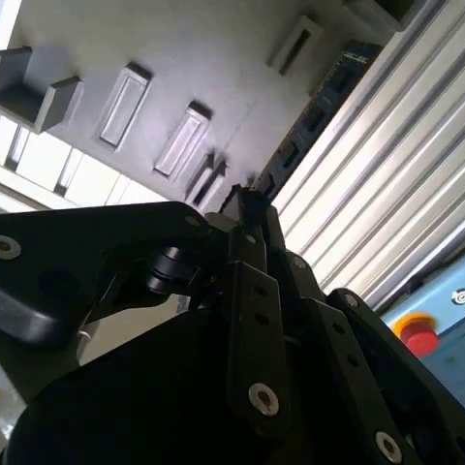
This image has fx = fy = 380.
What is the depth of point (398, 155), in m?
0.29
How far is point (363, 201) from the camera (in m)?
0.31
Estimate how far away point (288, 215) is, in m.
0.32
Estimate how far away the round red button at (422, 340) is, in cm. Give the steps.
Physical span ~ 3.1 cm
Edges: (409, 323), (431, 353)
Span in pixels = sqrt((431 - 409)**2 + (353 - 323)**2) = 37 px
Distance = focal length * physical span / span in pixels = 380 * 3.1 / 37 = 31.8 cm
